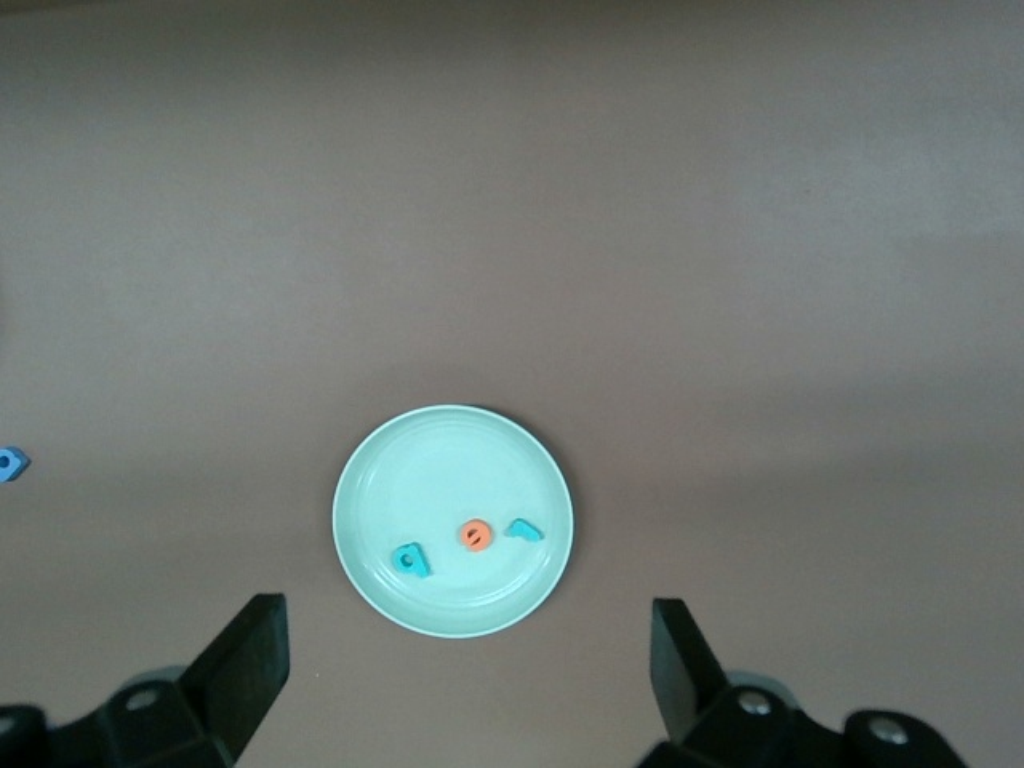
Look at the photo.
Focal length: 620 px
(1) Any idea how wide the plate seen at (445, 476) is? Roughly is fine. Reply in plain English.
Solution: I'd put it at 20 centimeters.
